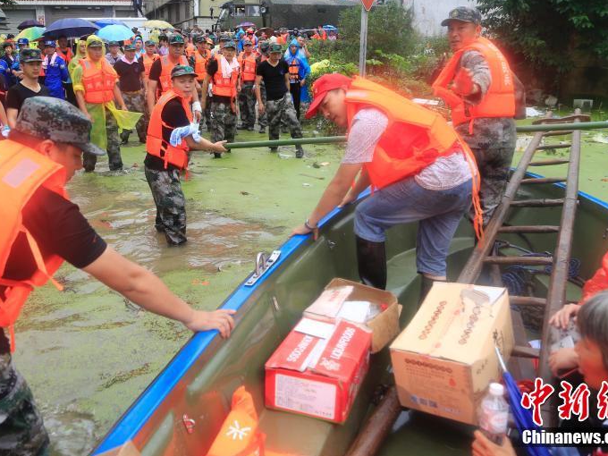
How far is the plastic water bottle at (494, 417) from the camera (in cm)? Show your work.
Opposite edges: (498, 382), (492, 442)
Physical size ≈ 18.1 cm
Apparent size = sqrt((498 - 492)^2 + (442 - 382)^2) = 60 px
Focal length ≈ 570 px
Distance from the camera = focal length * physical size / apparent size = 570 * 18.1 / 60 = 171.9 cm
